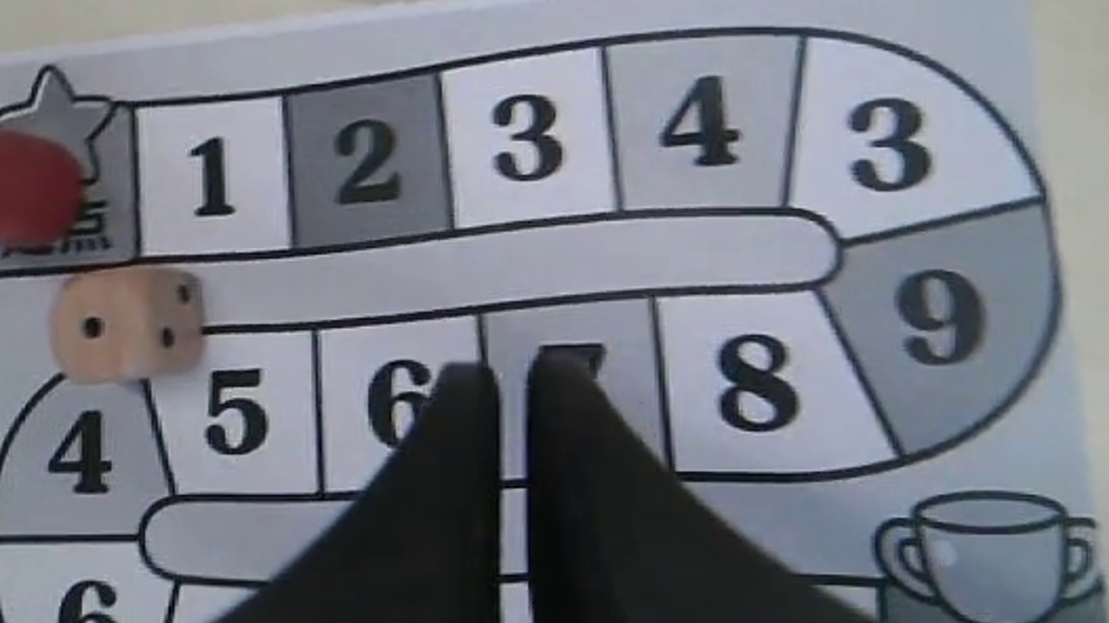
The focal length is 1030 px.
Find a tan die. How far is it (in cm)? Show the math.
Position in the image: (127, 320)
Endpoints: (51, 325), (200, 325)
Size in the image = 200 - 51 = 149 px
Physical size ≈ 3.8 cm
Depth = focal length * physical size / size in the image = 1030 * 3.8 / 149 = 26.3 cm
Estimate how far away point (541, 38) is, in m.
0.279
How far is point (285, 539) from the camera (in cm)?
28.0
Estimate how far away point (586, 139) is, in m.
0.274
